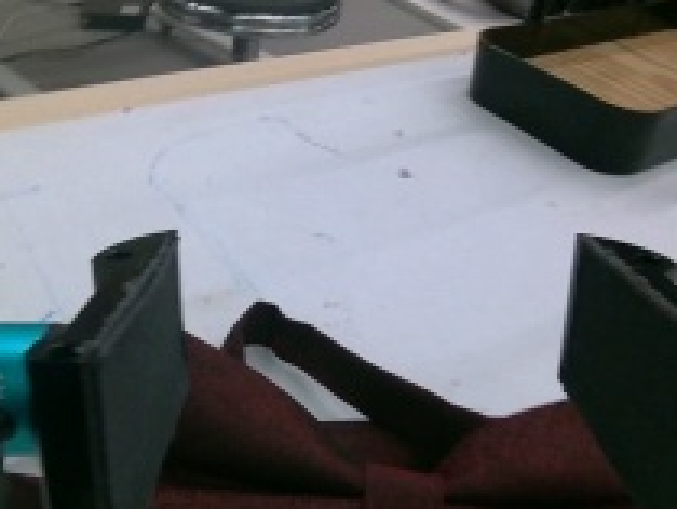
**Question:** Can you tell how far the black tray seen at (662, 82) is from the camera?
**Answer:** 37.4 cm

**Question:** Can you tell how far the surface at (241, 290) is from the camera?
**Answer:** 21.8 cm

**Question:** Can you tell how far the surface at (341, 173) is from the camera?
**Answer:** 28.1 cm

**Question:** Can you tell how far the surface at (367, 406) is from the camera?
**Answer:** 17.2 cm

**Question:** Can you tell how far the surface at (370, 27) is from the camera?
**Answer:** 228.5 cm

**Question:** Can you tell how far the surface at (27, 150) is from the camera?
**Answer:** 26.6 cm

